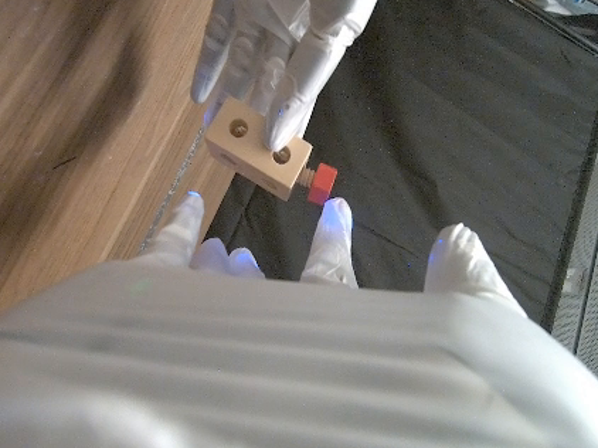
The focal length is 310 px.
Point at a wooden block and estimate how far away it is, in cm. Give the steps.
Position in the image: (240, 150)
Edge pixels: (212, 121), (298, 173)
Size in the image = √((298 − 212)² + (173 − 121)²) = 100 px
Real size ≈ 6.1 cm
Depth = focal length × real size ÷ size in the image = 310 × 6.1 ÷ 100 = 18.9 cm
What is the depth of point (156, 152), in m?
0.353
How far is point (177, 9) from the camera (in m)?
0.290
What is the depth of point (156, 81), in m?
0.303
